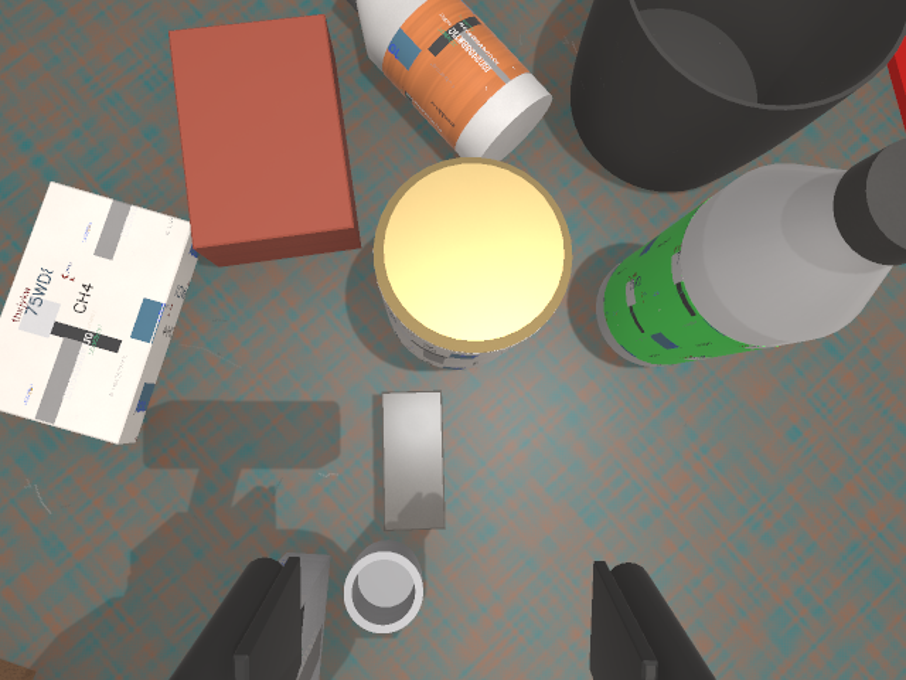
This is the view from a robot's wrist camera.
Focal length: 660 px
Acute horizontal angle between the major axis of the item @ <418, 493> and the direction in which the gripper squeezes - 88°
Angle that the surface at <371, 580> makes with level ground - 0°
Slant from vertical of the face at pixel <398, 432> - 90°
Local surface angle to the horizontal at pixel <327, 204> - 0°
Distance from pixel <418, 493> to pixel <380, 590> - 6.1 centimeters
